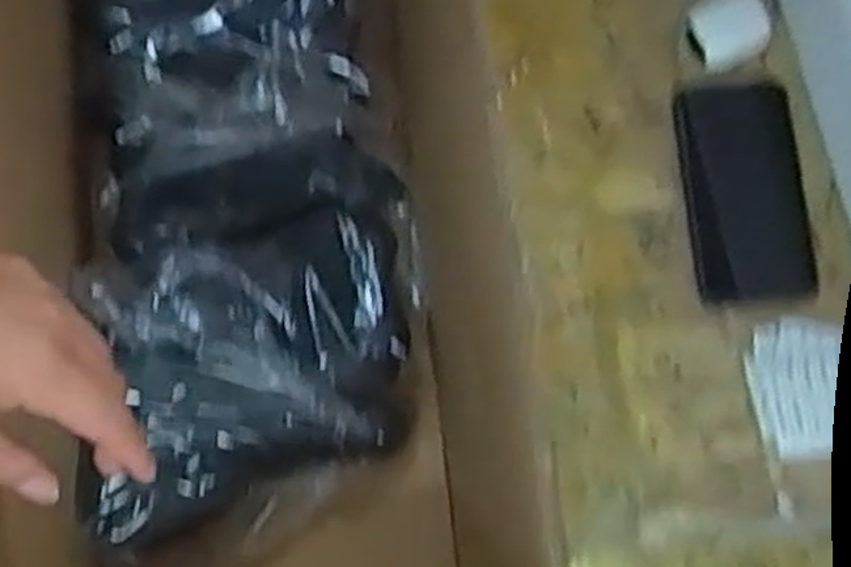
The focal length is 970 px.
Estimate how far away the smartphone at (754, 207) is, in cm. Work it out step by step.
Edge pixels: (729, 83), (760, 303)
Physical size parallel to the image plane ~ 15.9 cm
Apparent size = sqrt((760 - 729)**2 + (303 - 83)**2) = 222 px
Depth = focal length * physical size / apparent size = 970 * 15.9 / 222 = 69.5 cm
